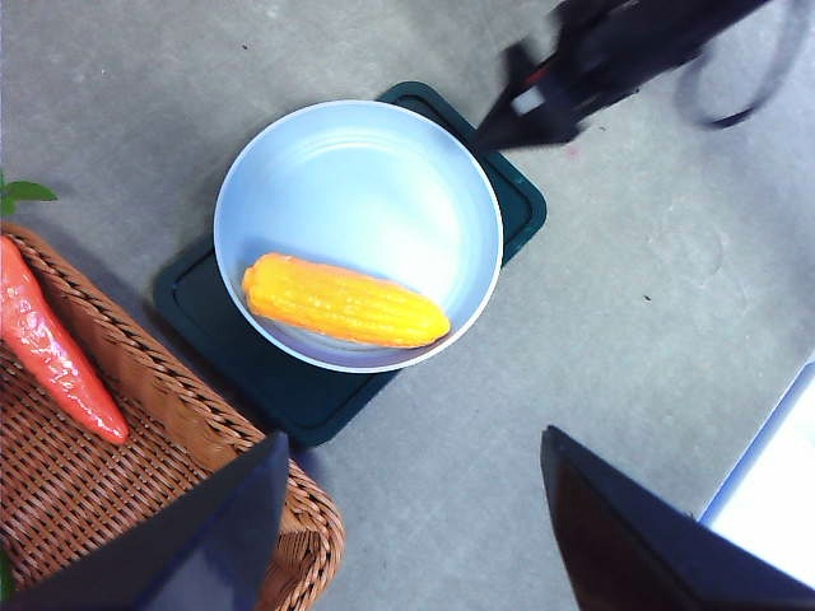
Operator: The brown wicker basket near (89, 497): still ahead of the fingertips after they advance 10 inches in the direction they face?
Robot: no
Operator: Along the gripper's pointing direction, how far is the fingertip plane from the bumpy orange-yellow corn? In inches, please. Just the number.
Robot: 10.1
Operator: How far in the gripper's pointing direction does the smooth orange-red carrot lie beyond the fingertips? In inches, please. Just the number.
Robot: 7.9
Operator: Is the brown wicker basket left or right of the gripper, and by how much? In inches, please. Just the number. Use signs: + is left.
Robot: +7.9
Operator: how do i move the hand so it points straight at the light-blue plate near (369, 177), left/right and up/down
In inches, please. Just the number. Use signs: + is left and down.
Robot: (+1.5, -0.3)
Operator: how far do I still have to push forward to be even with the light-blue plate
In inches, please. Just the number.
Robot: 13.8
Operator: Which way, up or down in the wrist camera picture, should the jaws move so they point straight at the brown wicker basket?
Robot: down
Operator: left or right of the jaws: the bumpy orange-yellow corn
Robot: left
